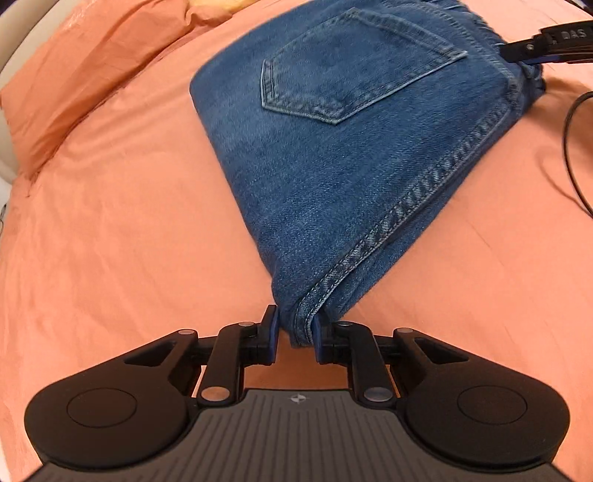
(1) Give me the depth of the spot at pixel (75, 357).
[a] 1.6 inches [b] 7.2 inches [c] 3.4 inches
Solution: [b]
(2) Need depth of the spot at pixel (327, 309) from the camera.
[a] 5.0 inches [b] 10.4 inches [c] 7.2 inches
Solution: [a]
(3) Check which of the spot at pixel (408, 130) and the spot at pixel (268, 49) is farther from the camera.
[a] the spot at pixel (268, 49) [b] the spot at pixel (408, 130)
Solution: [a]
(4) Distance, the spot at pixel (75, 357) to the spot at pixel (327, 309)?
[a] 36.9 inches [b] 18.9 inches [c] 9.7 inches
Solution: [c]
(5) Checking: how far is the spot at pixel (249, 121) from my camera right now?
[a] 14.4 inches [b] 29.5 inches [c] 7.0 inches
Solution: [c]
(6) Please report the distance between the lens and the spot at pixel (215, 311).
[a] 3.8 inches [b] 6.3 inches
Solution: [b]
